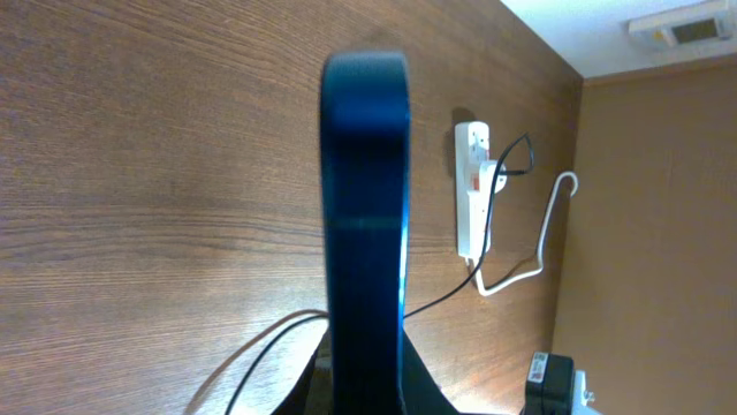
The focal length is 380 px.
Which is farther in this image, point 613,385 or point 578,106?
point 578,106

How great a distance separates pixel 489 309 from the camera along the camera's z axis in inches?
26.58

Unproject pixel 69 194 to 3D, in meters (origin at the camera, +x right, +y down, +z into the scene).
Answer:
(-0.212, -0.010, 0.262)

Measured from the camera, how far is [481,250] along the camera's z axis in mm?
591

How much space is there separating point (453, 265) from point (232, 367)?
354mm

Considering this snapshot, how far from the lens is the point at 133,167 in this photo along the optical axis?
0.287 m

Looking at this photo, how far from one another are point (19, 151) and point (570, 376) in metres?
0.376

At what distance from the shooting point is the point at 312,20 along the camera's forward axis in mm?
383

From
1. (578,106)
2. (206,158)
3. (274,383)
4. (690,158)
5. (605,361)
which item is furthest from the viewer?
(578,106)

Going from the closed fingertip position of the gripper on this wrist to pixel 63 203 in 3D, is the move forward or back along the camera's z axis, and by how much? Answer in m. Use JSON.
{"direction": "forward", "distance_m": 0.165}

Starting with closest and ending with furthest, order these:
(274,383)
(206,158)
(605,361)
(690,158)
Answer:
1. (206,158)
2. (274,383)
3. (690,158)
4. (605,361)

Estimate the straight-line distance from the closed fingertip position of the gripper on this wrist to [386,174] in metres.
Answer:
0.058

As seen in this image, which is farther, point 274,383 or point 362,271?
point 274,383

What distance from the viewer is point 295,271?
0.393m

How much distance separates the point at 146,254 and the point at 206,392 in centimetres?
14.1

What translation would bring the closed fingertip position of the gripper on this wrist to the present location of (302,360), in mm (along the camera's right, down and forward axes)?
(-72, 132, 313)

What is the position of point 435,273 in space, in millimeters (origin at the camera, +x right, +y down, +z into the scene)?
(99, 97, 556)

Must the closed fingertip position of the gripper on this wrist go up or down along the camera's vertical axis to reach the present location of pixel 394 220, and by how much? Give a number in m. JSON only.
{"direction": "up", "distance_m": 0.032}

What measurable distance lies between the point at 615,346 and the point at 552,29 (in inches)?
26.00

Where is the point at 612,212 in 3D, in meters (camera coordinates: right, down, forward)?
(0.539, 0.010, 0.825)

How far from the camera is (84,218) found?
0.882 ft

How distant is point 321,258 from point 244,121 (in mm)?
165

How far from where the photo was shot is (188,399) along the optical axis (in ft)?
1.080

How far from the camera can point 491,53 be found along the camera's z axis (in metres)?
0.610

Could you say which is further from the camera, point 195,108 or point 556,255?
point 556,255

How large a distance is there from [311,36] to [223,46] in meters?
0.096

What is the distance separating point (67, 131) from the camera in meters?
0.259
